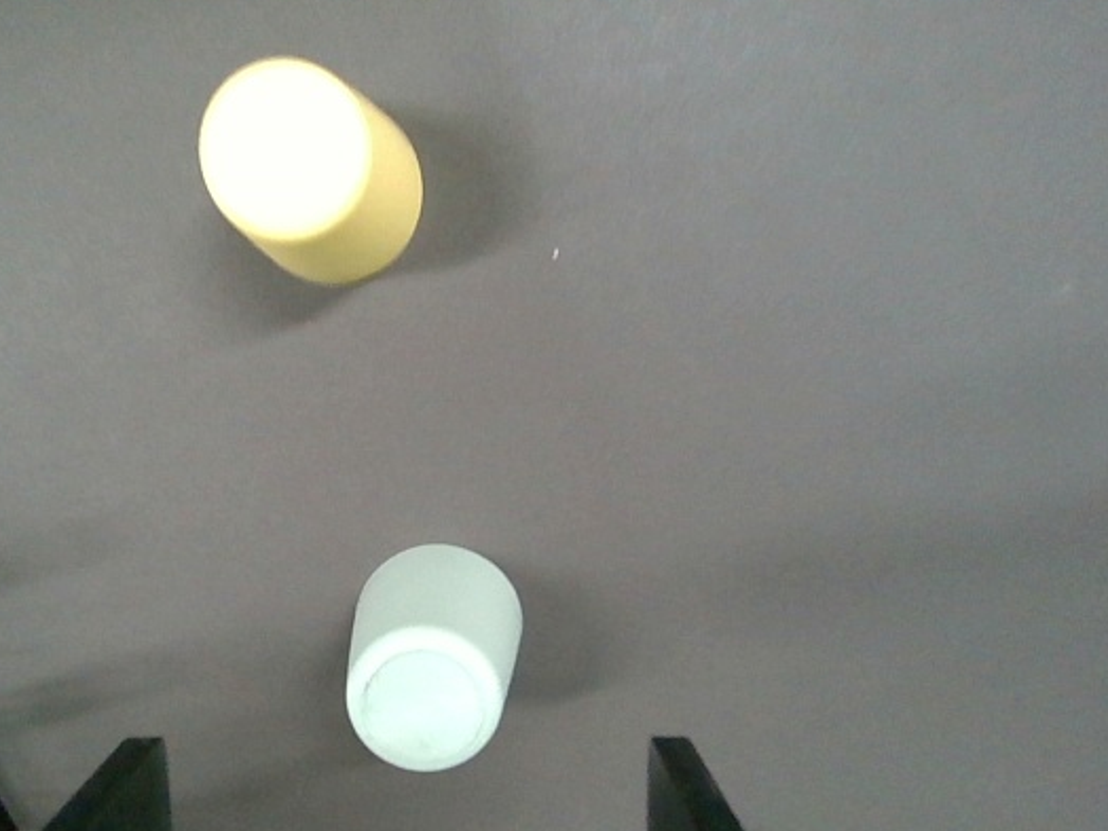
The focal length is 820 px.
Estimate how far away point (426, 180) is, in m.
0.344
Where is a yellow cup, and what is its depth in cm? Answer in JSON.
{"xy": [305, 163], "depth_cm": 26.5}
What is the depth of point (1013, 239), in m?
0.340
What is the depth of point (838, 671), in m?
0.375
